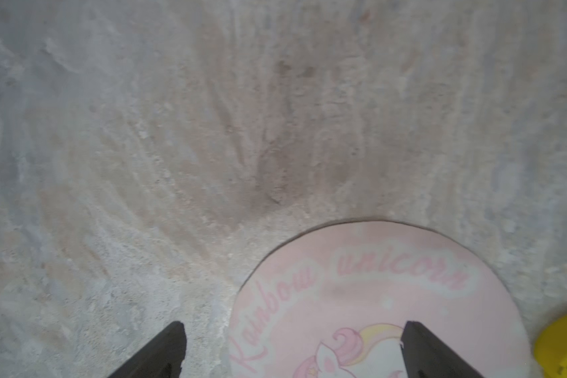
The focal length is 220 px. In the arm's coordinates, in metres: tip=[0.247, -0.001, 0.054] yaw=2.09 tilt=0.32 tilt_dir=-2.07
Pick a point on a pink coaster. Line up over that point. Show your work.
Pink coaster: pixel (326, 304)
Where the gripper would land: (307, 276)
Error right in the picture ≈ 0.011 m
Error up in the picture ≈ -0.017 m
Picture right, in the arm's axes = (cos(yaw), sin(yaw)) = (cos(2.09), sin(2.09)) = (-0.496, 0.868)
Picture up, in the arm's axes = (-sin(yaw), cos(yaw)) = (-0.868, -0.496)
Move = error right × picture right + error up × picture up = 0.011 × (-0.496, 0.868) + (-0.017) × (-0.868, -0.496) = (0.009, 0.018) m
Goal = tip + move = (0.247, -0.001) + (0.009, 0.018) = (0.256, 0.017) m
Distance to move = √(0.009² + 0.018²) = 0.02012 m
Already lined up (within 0.02 m)? 0.02012 ≥ 0.02, so no
